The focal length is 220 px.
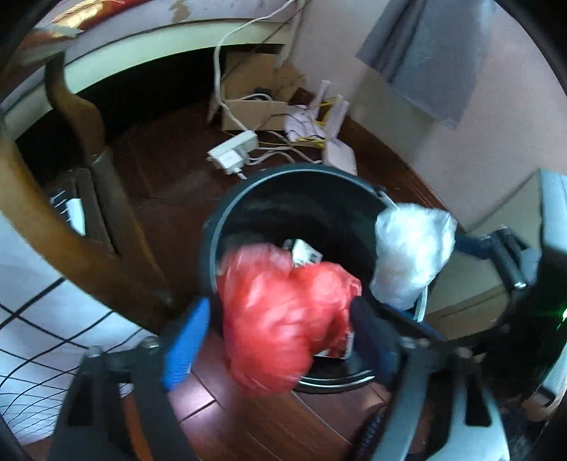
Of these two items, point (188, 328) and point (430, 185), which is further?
point (430, 185)

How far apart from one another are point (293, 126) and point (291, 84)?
0.480 feet

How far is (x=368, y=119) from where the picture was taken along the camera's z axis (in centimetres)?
61.8

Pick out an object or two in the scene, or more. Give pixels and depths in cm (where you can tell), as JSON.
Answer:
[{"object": "router", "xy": [340, 156], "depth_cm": 58.6}, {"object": "white gridded cloth", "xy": [35, 319]}, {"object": "black trash bin", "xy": [248, 184], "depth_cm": 21.5}, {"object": "white power strip", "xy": [234, 153], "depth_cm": 49.6}, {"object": "crumpled red plastic bag", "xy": [280, 319]}, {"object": "grey curtain", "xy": [436, 53]}]

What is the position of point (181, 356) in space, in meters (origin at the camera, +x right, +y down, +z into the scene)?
(-0.041, 0.049, 0.077)

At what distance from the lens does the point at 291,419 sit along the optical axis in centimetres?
30.6

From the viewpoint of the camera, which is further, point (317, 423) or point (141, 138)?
point (141, 138)

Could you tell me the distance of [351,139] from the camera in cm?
69.5

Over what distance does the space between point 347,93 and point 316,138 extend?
24.6cm

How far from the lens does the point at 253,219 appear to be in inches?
10.55

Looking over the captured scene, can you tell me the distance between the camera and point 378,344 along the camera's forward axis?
3.07 inches

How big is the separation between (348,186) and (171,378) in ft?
0.855

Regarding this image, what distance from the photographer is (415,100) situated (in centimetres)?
32.4

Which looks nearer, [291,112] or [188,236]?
[188,236]

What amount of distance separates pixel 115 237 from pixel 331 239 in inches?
14.78

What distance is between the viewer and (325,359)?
21.8 cm

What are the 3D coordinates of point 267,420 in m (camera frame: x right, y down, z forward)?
(-0.018, 0.327, 0.299)

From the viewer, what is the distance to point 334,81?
0.608 meters
